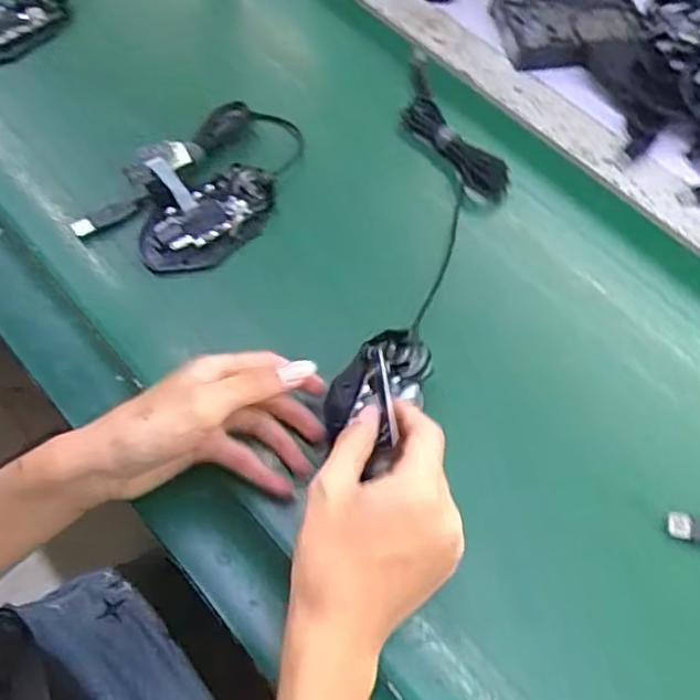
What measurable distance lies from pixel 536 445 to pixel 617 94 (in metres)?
0.35

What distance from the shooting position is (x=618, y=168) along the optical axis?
59.5cm

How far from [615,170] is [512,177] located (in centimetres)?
9.6

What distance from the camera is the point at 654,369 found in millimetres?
500

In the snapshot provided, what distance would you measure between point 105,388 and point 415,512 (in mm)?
246

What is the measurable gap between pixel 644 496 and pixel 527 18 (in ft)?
1.47

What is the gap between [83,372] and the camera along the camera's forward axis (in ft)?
1.57

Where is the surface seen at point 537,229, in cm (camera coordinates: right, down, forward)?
(14.5, -9.4, 54.1)

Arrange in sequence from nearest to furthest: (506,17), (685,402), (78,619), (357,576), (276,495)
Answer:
(357,576) < (276,495) < (685,402) < (78,619) < (506,17)

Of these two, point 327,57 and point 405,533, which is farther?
point 327,57

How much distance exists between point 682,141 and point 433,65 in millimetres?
227

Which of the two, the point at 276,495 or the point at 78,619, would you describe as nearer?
the point at 276,495

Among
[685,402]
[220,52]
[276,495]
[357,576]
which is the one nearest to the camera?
[357,576]

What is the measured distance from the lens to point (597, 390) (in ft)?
1.59

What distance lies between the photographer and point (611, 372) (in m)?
0.49

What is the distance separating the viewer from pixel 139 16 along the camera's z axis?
79.1 cm

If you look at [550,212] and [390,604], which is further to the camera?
[550,212]

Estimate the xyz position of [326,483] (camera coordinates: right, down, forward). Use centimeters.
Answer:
(-1.2, 6.8, 35.4)

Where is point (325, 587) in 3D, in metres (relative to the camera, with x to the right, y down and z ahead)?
(-0.012, 0.115, 0.336)

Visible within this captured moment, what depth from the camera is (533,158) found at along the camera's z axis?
1.939 ft

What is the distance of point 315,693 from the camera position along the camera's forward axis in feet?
1.09

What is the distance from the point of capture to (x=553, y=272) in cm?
52.2

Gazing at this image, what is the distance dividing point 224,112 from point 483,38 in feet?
0.88
